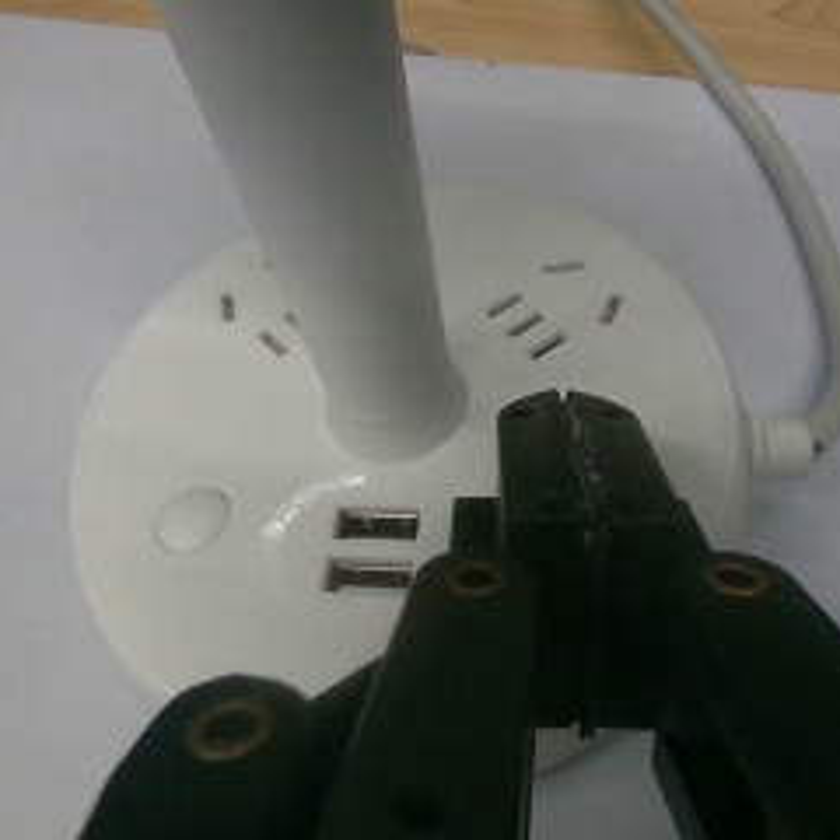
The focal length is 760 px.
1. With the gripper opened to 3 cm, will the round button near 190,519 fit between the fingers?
yes
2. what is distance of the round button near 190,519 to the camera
It's 12.3 cm away.
